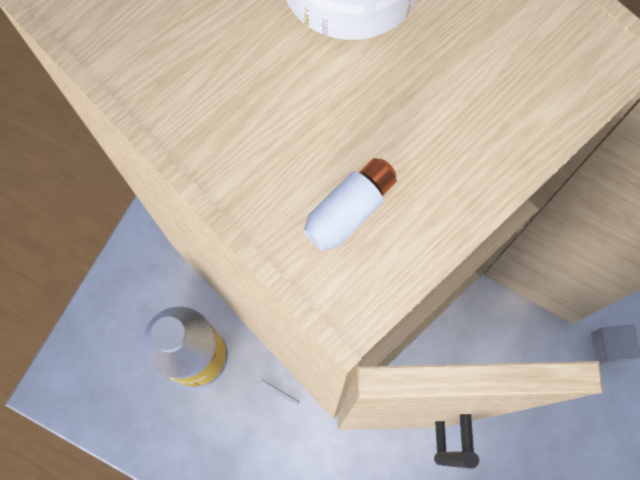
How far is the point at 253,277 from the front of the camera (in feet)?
1.25

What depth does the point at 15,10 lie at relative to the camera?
40.2 centimetres

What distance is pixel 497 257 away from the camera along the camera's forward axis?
31.36 inches

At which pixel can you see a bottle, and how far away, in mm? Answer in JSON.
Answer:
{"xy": [184, 347], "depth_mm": 703}

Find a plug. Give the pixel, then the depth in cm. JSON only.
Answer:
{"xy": [349, 204], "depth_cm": 35.2}

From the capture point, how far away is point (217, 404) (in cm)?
83.3

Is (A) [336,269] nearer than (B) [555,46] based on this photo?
Yes

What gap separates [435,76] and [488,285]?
0.51 m

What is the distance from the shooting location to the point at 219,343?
781 mm

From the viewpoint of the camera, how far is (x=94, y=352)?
0.85 meters

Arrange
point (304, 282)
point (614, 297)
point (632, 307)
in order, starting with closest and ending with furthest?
1. point (304, 282)
2. point (614, 297)
3. point (632, 307)

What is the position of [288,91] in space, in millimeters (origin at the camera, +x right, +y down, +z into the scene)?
(-16, -74, 390)

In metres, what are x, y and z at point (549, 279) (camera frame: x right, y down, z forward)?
(0.226, 0.039, 0.768)

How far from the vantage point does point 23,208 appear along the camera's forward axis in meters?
1.62

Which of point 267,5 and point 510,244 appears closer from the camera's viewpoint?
point 267,5

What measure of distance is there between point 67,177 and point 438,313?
1049 millimetres

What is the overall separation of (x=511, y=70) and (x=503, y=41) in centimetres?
1.7

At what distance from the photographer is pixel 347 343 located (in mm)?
356

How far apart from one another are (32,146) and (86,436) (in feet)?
3.26
